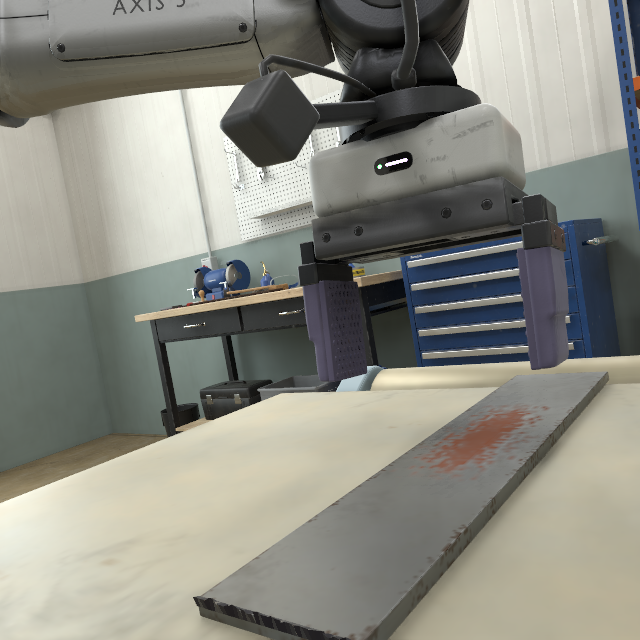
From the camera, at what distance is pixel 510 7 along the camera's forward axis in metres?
2.437

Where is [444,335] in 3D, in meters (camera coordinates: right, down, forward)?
(0.497, 0.062, 2.330)

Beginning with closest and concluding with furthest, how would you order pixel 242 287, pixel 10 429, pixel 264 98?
pixel 264 98, pixel 242 287, pixel 10 429

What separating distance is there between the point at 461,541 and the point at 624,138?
248.9 cm

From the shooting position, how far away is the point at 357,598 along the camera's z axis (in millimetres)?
162

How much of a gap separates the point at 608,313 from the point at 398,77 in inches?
90.38

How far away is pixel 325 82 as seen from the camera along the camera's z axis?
3024 millimetres

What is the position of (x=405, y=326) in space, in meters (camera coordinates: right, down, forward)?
(0.433, 0.033, 2.953)

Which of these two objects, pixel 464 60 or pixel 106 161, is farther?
pixel 106 161

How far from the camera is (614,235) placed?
7.277 ft

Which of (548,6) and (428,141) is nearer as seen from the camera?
(428,141)

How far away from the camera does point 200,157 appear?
364.2 centimetres

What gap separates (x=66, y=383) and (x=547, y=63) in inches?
150.26

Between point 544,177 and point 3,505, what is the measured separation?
8.201ft

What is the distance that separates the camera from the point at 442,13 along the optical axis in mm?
253

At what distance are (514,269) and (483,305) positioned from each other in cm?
17.7

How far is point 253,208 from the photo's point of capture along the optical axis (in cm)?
340.6

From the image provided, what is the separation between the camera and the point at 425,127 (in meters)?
0.258

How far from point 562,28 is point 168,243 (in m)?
2.645

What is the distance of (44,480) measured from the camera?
3573mm

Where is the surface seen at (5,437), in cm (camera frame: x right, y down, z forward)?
(-217.3, 81.2, 403.1)

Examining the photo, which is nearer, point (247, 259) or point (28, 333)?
point (247, 259)

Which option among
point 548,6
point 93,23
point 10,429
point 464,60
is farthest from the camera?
point 10,429
